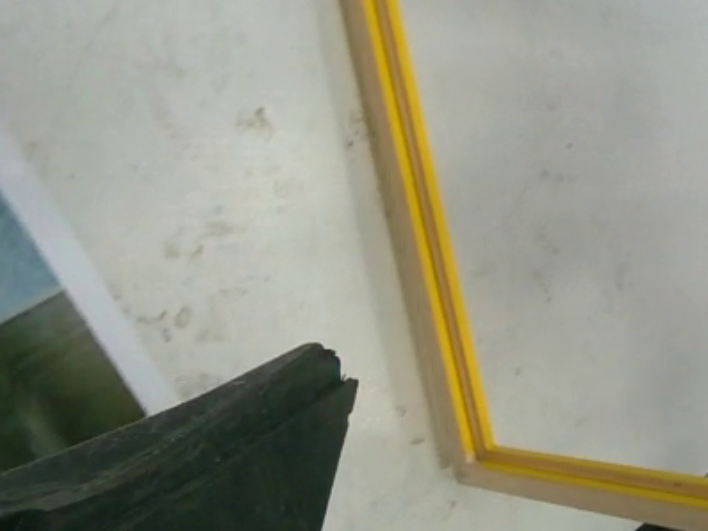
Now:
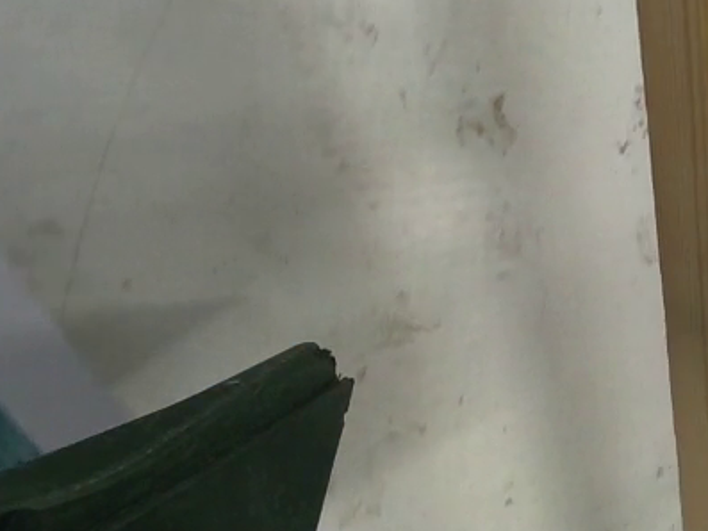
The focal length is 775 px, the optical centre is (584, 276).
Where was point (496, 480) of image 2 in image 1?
[303, 341]
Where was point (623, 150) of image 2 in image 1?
[350, 145]
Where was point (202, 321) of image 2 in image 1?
[107, 203]
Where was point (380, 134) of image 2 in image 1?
[193, 121]
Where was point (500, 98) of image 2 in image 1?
[261, 109]
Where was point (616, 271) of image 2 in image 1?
[363, 218]
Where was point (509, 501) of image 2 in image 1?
hidden
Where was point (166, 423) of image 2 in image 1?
on the gripper
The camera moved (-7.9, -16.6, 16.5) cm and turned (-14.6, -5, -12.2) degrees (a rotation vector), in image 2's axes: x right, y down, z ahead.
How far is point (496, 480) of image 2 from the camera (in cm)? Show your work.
Match in image 1: (303, 341)
Lens distortion: small
Without the rotation = (303, 341) rotated by (14.6, 5, 12.2) degrees = (386, 91)
Shift in y = 91 - 480 = -389 px
Pixels from centre = 91 - 276 = -185 px
Depth = (focal length × move down - pixels from centre × move ahead) / shift = (775 × (-16.6) - (-185) × 16.5) / (-389) = (-12865 - (-3052.5)) / (-389) = -9812.5 / (-389) = 25.2 cm
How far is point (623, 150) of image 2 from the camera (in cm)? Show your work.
Match in image 1: (350, 145)
Lens distortion: small
Without the rotation = (350, 145) rotated by (14.6, 5, 12.2) degrees = (462, -110)
Shift in y = -110 - 150 = -260 px
Pixels from centre = -110 - 276 = -386 px
Depth = (focal length × move down - pixels from centre × move ahead) / shift = (775 × (-16.6) - (-386) × 16.5) / (-260) = (-12865 - (-6369)) / (-260) = -6496 / (-260) = 25.0 cm
